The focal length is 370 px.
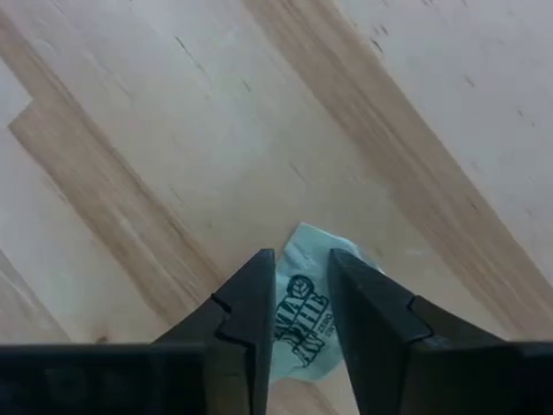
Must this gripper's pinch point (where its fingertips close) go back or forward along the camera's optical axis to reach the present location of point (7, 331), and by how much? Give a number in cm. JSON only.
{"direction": "forward", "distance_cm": 1.8}

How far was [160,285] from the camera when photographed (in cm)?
11.6

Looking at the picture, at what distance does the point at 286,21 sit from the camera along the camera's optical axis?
10.0 centimetres

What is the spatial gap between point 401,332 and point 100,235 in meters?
0.095

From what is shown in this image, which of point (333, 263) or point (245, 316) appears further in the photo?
point (333, 263)

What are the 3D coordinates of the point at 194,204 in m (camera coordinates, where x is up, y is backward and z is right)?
(0.001, -0.111, -0.024)

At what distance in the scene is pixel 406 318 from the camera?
65 mm

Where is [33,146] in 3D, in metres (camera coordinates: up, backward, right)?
(0.019, -0.116, -0.076)

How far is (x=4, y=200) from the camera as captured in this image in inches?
4.74

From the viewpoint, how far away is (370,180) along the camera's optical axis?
0.337 feet

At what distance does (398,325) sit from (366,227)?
44mm

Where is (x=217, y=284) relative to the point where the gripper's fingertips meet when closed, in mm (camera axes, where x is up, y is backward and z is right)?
(-5, -4, -27)

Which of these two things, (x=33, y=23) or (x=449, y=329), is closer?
(x=449, y=329)

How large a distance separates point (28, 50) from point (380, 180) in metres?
0.112

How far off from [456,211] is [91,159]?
0.350ft

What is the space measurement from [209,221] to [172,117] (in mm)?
32

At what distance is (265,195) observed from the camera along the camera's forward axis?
4.23 inches

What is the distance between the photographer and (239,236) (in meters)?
0.110

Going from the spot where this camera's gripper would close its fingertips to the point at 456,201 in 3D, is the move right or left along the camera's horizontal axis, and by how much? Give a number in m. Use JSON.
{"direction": "right", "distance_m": 0.038}

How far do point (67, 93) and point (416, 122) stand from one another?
0.334 ft

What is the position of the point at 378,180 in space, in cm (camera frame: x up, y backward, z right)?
(0.7, -10.2, 2.8)

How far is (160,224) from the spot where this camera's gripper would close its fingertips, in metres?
0.047

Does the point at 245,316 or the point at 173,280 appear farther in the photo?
the point at 173,280

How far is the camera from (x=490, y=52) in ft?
0.309

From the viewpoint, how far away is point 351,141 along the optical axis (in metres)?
0.102
